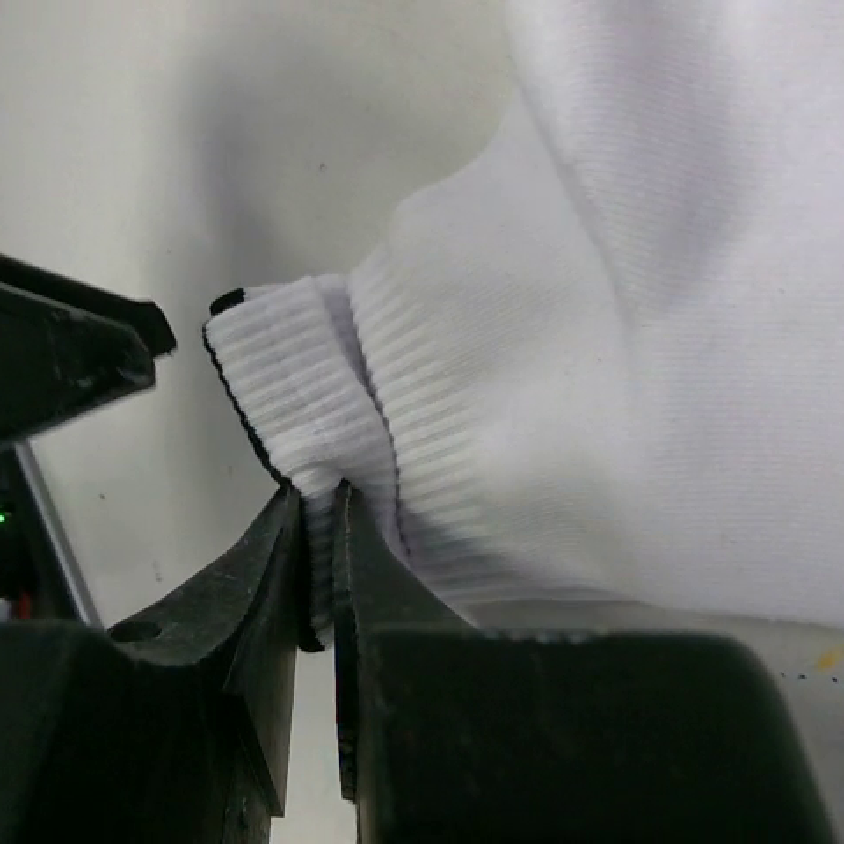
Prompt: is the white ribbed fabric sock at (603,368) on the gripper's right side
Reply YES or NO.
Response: YES.

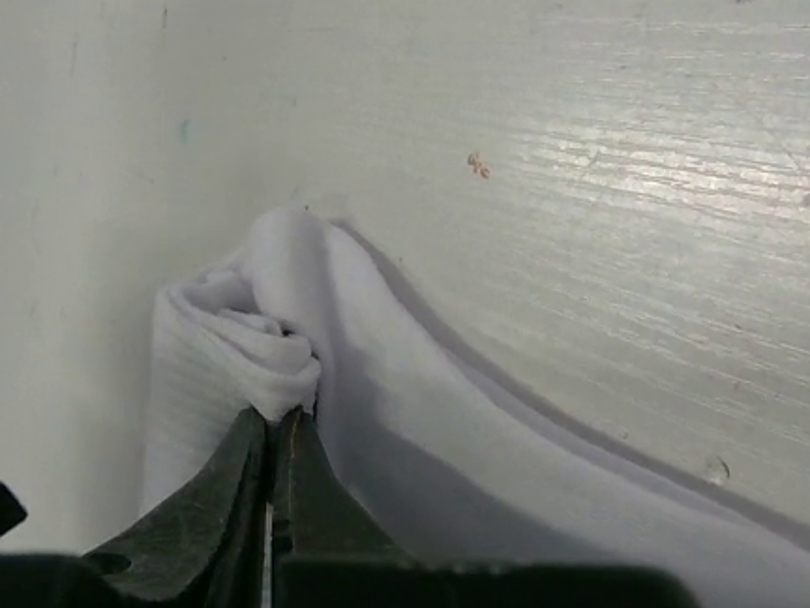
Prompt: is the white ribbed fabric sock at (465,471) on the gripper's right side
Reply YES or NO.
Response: YES.

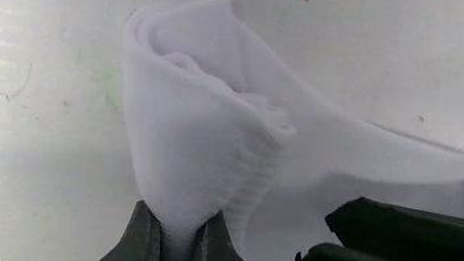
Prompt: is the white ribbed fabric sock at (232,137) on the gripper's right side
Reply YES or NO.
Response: YES.

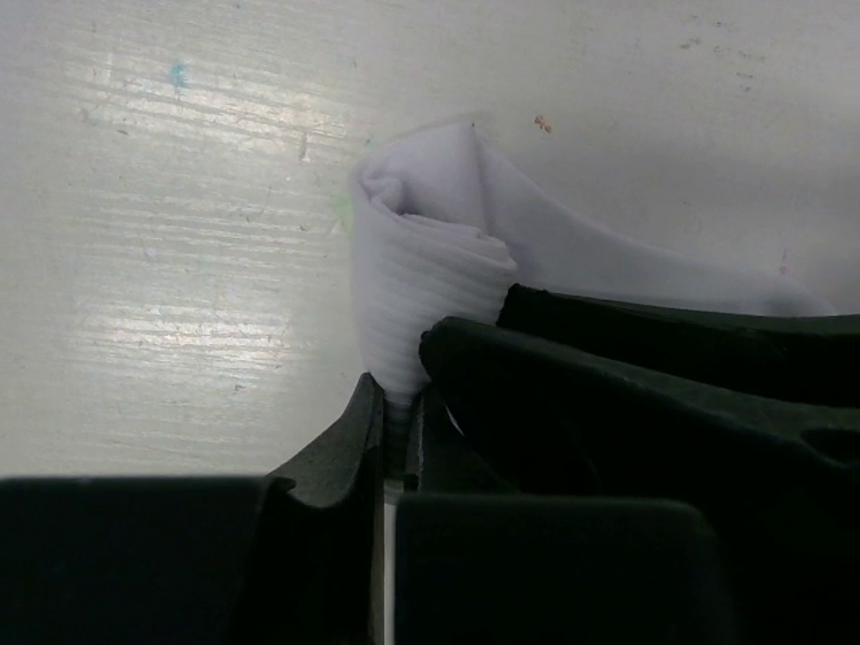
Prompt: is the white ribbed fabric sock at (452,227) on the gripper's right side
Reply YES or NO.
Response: YES.

